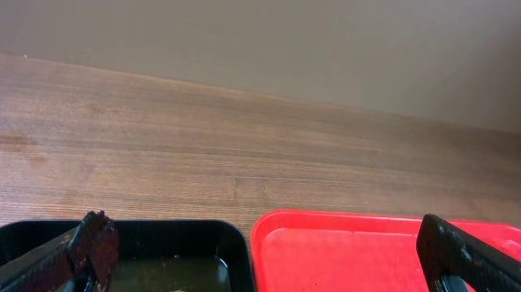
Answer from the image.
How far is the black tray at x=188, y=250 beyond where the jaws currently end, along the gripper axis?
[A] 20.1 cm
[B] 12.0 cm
B
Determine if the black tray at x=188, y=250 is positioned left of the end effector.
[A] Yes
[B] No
A
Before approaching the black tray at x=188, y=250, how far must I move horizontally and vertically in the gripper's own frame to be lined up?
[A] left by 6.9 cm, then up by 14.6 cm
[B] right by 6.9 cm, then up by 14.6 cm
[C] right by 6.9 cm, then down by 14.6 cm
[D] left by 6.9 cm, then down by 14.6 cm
D
